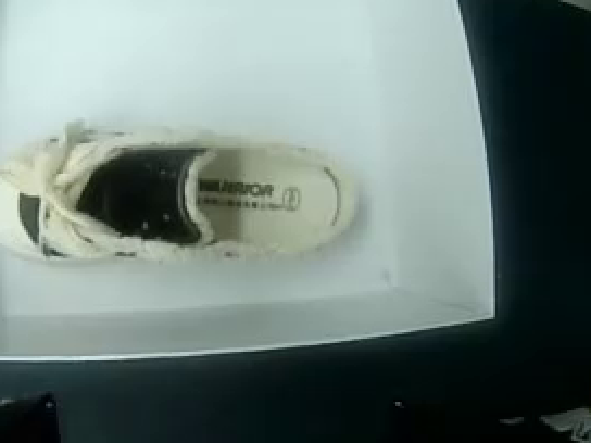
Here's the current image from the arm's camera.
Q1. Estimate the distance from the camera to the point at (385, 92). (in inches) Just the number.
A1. 14

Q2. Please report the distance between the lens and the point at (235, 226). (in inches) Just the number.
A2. 13

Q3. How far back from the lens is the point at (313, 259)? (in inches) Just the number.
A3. 14

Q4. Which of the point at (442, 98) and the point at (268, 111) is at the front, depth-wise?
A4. point at (442, 98)

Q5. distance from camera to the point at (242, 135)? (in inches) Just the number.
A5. 13

